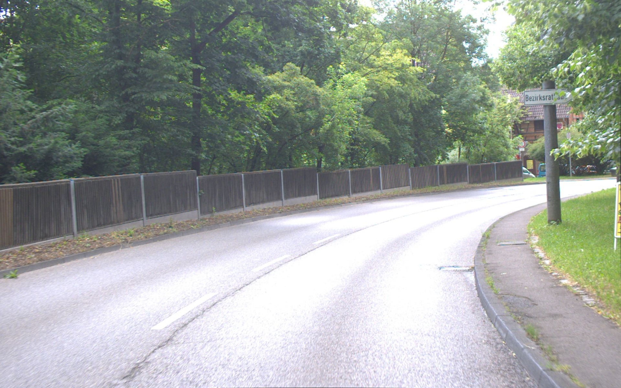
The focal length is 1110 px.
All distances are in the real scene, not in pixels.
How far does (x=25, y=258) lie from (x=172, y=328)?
22.0ft

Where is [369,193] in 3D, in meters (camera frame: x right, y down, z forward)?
(2.46, 0.14, 44.30)

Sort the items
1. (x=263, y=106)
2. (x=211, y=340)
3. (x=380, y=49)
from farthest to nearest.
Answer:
(x=380, y=49)
(x=263, y=106)
(x=211, y=340)

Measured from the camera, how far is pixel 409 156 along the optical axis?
50.9 m

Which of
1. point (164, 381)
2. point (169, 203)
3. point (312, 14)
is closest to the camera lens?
point (164, 381)

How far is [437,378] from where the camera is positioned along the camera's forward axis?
8.28 m

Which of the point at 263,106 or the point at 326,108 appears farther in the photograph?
the point at 326,108

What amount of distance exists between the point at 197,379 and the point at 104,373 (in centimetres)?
73

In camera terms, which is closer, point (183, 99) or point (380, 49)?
point (183, 99)

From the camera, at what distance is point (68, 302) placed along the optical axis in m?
12.8

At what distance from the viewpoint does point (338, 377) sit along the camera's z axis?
27.2 ft

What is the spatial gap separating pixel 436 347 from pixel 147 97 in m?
18.8

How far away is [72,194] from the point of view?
770 inches

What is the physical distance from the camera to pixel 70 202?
19.4 metres

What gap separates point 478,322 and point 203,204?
54.8ft

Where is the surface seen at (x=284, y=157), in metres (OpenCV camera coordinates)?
(-0.86, -1.15, 38.96)

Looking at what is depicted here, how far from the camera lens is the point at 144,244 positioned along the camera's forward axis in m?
21.5

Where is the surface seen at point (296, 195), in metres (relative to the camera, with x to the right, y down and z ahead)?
(-0.39, 0.18, 35.85)

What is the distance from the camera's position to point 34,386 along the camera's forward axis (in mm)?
7839

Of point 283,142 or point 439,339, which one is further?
point 283,142

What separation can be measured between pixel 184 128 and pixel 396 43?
23101mm

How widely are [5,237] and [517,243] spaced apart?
32.3ft

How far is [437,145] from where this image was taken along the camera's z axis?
58414 millimetres
